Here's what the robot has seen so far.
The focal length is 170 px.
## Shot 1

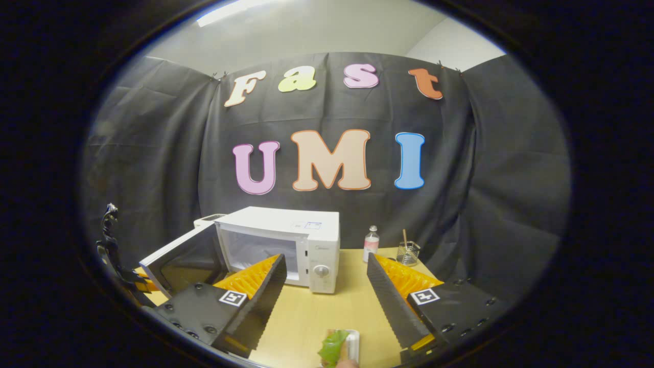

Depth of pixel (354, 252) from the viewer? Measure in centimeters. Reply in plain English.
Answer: Depth: 75.2 centimeters.
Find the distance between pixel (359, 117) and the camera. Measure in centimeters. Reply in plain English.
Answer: 71.8 centimeters.
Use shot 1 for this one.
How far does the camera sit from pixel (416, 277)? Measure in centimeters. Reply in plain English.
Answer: The depth is 8.7 centimeters.
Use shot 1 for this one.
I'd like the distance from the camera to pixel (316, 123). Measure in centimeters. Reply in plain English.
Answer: 73.6 centimeters from the camera.
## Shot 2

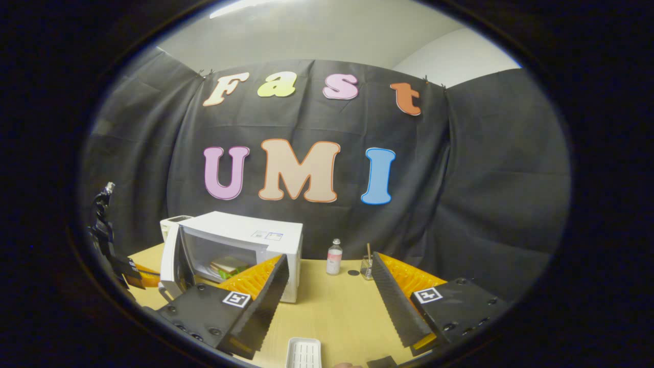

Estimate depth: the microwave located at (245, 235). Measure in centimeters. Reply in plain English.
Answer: 43.4 centimeters, roughly.
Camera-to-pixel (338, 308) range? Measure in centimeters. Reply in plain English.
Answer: Approximately 40.1 centimeters.
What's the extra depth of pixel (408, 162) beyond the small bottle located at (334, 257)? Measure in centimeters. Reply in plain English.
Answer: Pixel (408, 162) is 15.8 centimeters farther back.
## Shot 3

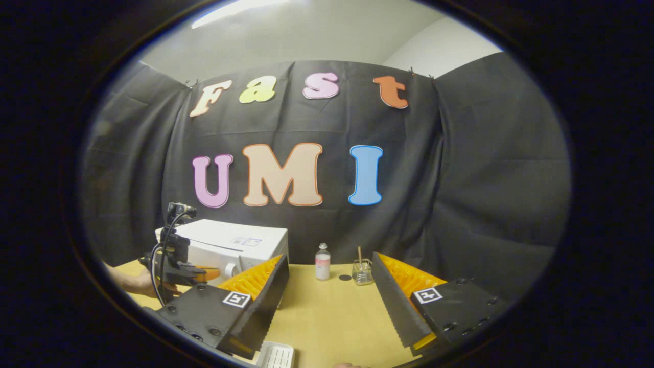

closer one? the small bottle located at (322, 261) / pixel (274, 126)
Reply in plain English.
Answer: Going with the small bottle located at (322, 261).
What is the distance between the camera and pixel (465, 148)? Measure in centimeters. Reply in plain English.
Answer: The depth is 55.7 centimeters.
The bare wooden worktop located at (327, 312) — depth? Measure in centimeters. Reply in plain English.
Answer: It's 39.0 centimeters away.
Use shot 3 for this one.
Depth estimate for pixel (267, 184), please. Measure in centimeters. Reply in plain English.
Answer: Maybe 71.7 centimeters.
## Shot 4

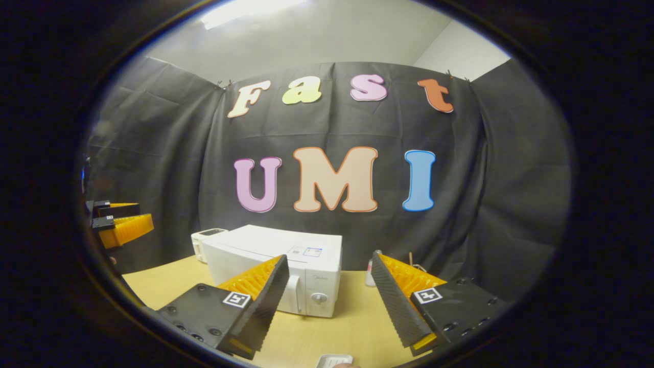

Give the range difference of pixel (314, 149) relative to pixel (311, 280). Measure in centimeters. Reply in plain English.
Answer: 38.3 centimeters.
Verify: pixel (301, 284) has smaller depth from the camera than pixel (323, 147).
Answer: Yes.
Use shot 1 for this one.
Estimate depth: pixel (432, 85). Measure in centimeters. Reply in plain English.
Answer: Close to 62.3 centimeters.
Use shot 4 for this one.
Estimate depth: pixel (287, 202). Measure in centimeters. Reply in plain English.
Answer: It's 74.0 centimeters away.
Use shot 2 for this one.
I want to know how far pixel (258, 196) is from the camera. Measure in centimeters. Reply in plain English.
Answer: About 73.2 centimeters from the camera.
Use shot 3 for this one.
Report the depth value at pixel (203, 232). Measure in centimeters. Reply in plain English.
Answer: That's 45.0 centimeters.
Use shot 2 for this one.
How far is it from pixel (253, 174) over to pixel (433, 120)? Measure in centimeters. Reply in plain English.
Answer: Just about 105.6 centimeters.
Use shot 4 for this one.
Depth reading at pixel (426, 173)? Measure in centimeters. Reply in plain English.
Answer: About 65.8 centimeters.
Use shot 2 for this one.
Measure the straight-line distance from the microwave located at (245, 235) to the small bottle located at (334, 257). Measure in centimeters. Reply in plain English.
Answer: Estimated: 37.9 centimeters.
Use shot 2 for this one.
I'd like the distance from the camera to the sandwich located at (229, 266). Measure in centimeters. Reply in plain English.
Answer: Roughly 45.5 centimeters.
